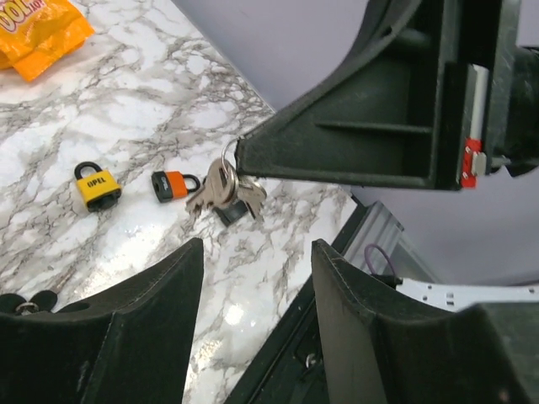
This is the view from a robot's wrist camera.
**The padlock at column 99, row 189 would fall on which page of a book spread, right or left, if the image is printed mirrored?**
right

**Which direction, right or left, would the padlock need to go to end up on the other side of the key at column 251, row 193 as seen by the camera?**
right

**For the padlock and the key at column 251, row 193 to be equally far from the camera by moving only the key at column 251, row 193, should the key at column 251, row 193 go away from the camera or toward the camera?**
away from the camera

